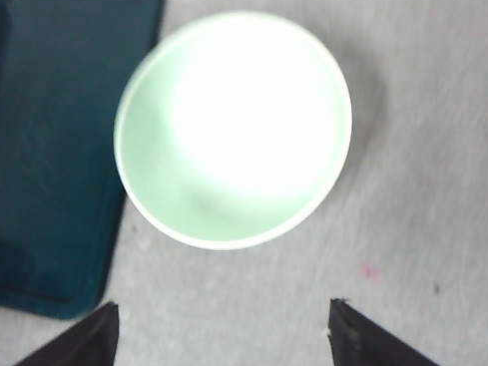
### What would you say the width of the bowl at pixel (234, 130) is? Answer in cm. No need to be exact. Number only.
14

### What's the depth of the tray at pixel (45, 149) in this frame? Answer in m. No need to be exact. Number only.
0.34

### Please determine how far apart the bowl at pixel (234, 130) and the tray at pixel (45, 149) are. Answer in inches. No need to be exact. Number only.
6

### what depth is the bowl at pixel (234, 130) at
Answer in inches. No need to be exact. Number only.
12

